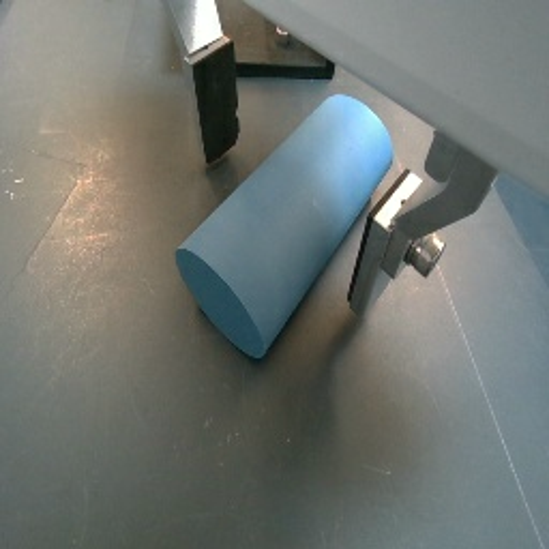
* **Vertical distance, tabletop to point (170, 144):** 0 millimeters.
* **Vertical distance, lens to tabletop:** 115 millimeters.
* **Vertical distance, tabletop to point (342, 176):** 26 millimeters.
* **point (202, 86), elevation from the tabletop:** 34 millimeters.
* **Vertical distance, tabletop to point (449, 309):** 0 millimeters.
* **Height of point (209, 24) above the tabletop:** 47 millimeters.
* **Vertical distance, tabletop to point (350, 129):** 29 millimeters.
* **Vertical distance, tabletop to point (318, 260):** 17 millimeters.
